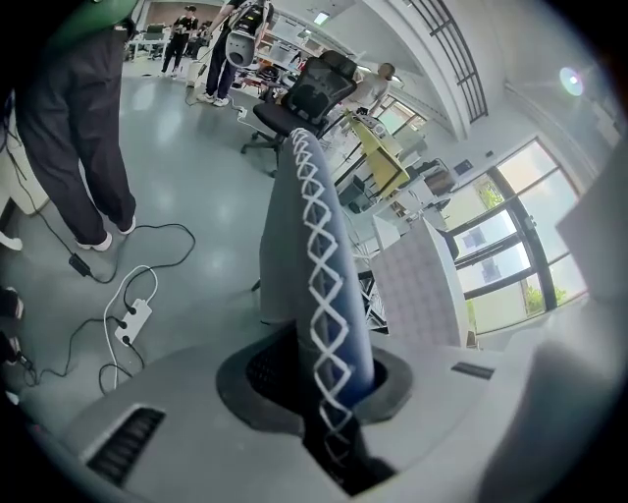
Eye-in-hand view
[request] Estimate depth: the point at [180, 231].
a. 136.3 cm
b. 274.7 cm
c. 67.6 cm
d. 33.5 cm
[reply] c.
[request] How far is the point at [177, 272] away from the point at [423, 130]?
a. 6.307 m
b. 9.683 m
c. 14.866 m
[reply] a.
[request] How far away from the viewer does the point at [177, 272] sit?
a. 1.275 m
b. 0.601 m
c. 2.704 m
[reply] b.
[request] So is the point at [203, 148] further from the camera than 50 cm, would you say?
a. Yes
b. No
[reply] a.
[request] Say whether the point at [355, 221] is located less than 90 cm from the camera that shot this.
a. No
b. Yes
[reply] a.
